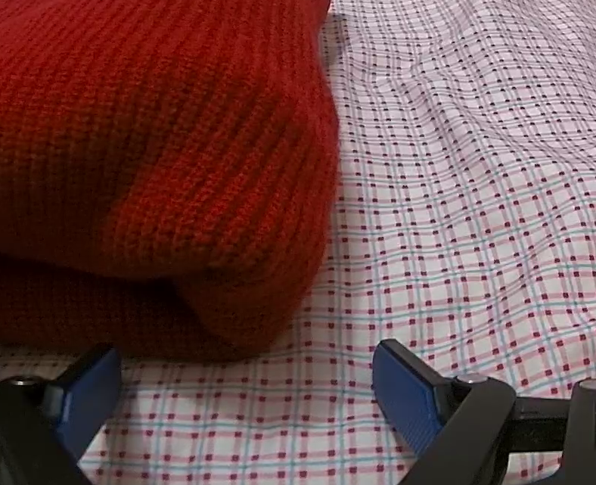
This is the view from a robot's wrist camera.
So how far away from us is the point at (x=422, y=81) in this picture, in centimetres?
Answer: 25.4 centimetres
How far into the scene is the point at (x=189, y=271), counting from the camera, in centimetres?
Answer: 12.2 centimetres
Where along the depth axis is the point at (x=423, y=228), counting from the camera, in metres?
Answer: 0.193 metres
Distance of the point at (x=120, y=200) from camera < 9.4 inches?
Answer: Yes
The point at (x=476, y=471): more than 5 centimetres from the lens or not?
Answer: Yes
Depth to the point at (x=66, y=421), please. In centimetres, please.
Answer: 9.2 centimetres
